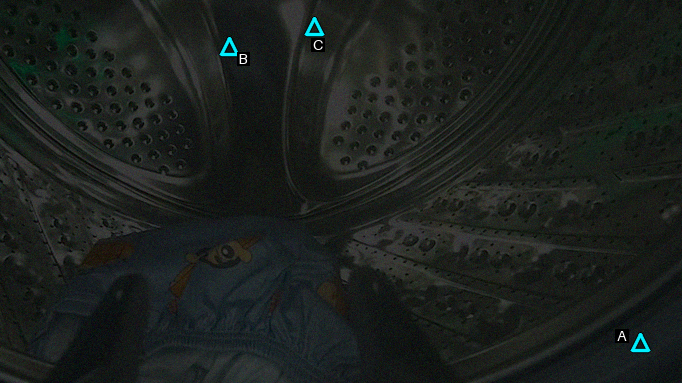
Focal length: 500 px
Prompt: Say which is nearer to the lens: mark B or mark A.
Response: Mark A

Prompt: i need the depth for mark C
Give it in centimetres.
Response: 35.5 cm

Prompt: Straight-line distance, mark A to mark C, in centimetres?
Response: 27.9 cm

